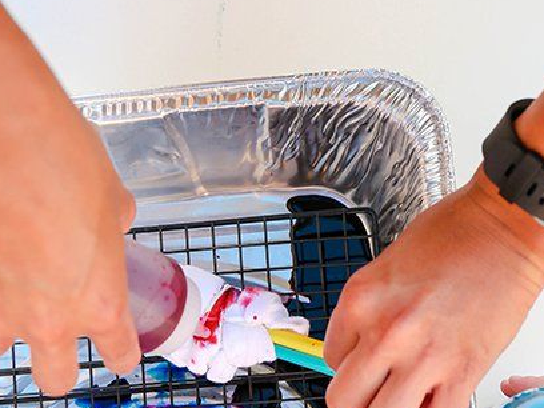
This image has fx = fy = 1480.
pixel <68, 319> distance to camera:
0.579 metres.
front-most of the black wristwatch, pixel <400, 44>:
The black wristwatch.
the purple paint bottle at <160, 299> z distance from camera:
0.666 metres.
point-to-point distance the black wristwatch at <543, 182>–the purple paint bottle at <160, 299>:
0.177 metres.
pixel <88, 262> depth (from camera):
0.568 metres.
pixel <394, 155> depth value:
0.737 metres.
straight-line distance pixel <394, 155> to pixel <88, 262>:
0.227 metres.
